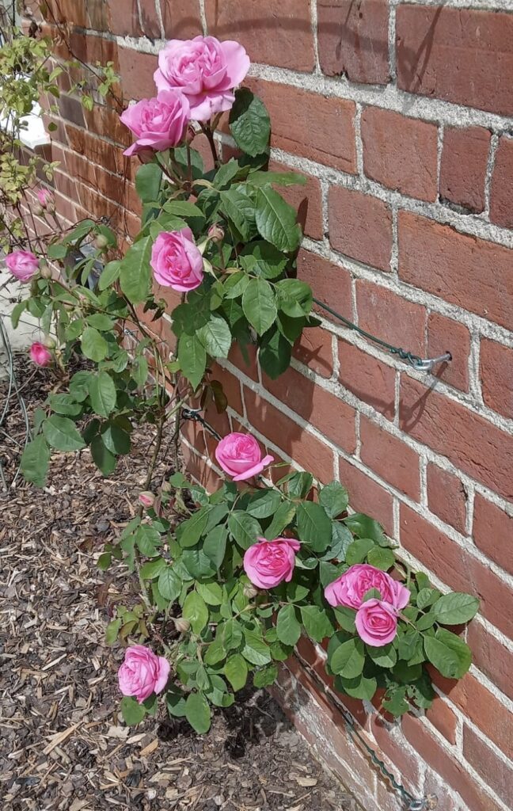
Prompt: Give me the depth of the red brick at (309, 125). Use a full sentence.
Response: The estimated depth of the red brick at (309, 125) from the camera is 1180 millimetres.

Prompt: what is distance of the green leaf at (136, 271) to the camera
Use a full sentence.
Response: The green leaf at (136, 271) lies at roughly 1158 millimetres from the camera.

Prompt: Between the spot at (445, 81) and the spot at (359, 378), what's closest to the camera? Use a full sentence.
Response: Of the two, the spot at (445, 81) and the spot at (359, 378), the one nearest the camera is the spot at (445, 81).

